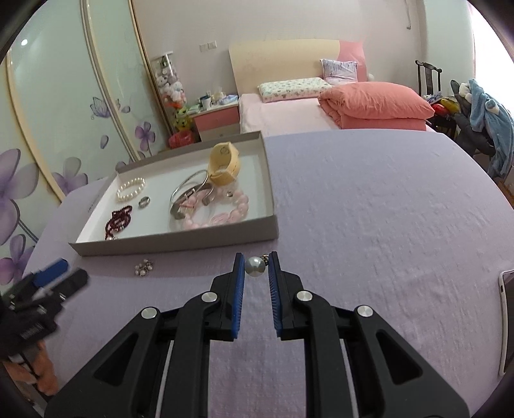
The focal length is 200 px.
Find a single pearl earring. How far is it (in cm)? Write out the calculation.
Pixel: (254, 266)
Edges: (255, 256), (258, 276)
Size in pixels = √((258 - 255)² + (276 - 256)²) = 20 px
Real size ≈ 1.3 cm
Depth = focal length × real size / size in pixels = 200 × 1.3 / 20 = 13.0 cm
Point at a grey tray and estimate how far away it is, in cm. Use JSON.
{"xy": [180, 243], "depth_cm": 19.9}
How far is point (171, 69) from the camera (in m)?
1.48
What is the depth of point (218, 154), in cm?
30.4
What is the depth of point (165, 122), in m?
1.97
